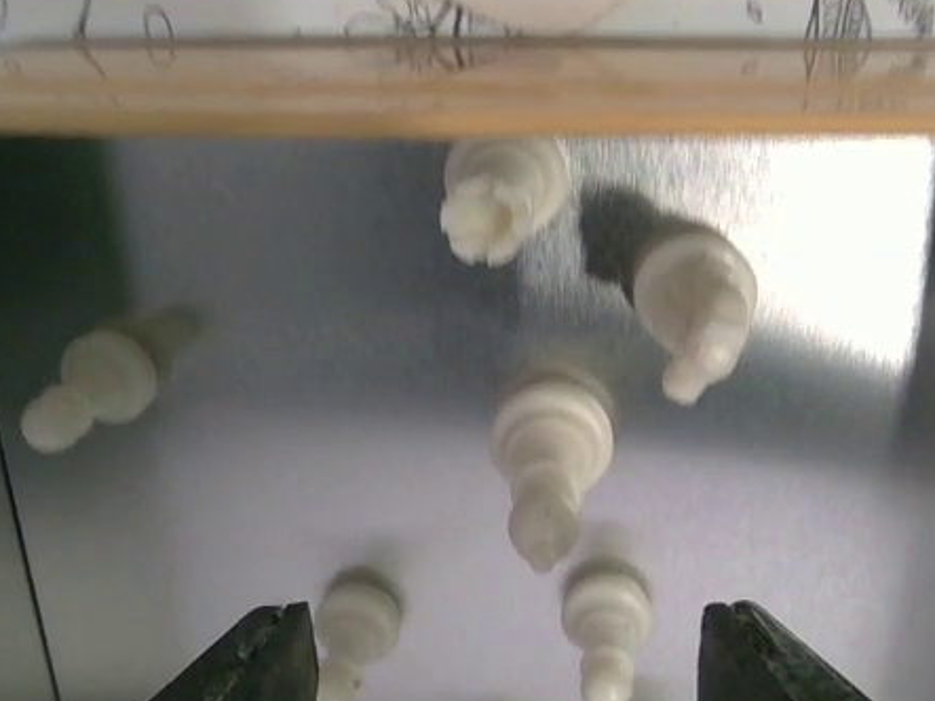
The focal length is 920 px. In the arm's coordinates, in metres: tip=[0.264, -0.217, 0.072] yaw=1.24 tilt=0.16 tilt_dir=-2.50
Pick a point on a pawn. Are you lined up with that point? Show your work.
Pawn: pixel (361, 611)
Spot straight below the gripper: (536, 492)
Error right in the picture ~ -0.034 m
Error up in the picture ~ -0.039 m
Picture right, in the arm's axes = (cos(yaw), sin(yaw)) = (cos(1.24), sin(1.24)) = (0.325, 0.946)
Picture up, in the arm's axes = (-sin(yaw), cos(yaw)) = (-0.946, 0.325)
Move = error right * picture right + error up * picture up = -0.034 * (0.325, 0.946) + (-0.039) * (-0.946, 0.325) = (0.026, -0.045) m
New position = tip + move = (0.264, -0.217) + (0.026, -0.045) = (0.290, -0.262) m
Distance to move = sqrt(0.026**2 + (-0.045)**2) = 0.052 m
Lined up (within 0.02 m)? 0.052 >= 0.02, so no
